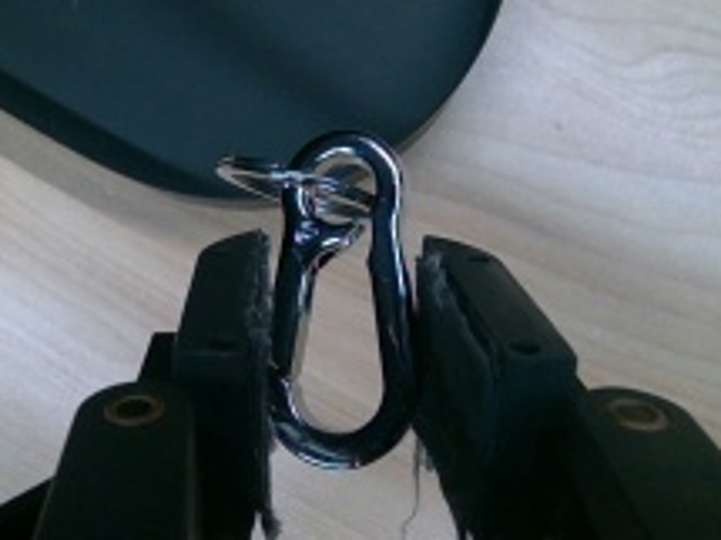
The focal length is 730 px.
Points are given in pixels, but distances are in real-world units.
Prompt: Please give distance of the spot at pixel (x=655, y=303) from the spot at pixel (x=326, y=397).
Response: 10.3 cm

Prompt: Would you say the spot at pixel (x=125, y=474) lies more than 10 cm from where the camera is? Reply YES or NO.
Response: NO

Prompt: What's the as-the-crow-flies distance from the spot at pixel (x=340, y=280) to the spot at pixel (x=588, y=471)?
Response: 15.9 cm

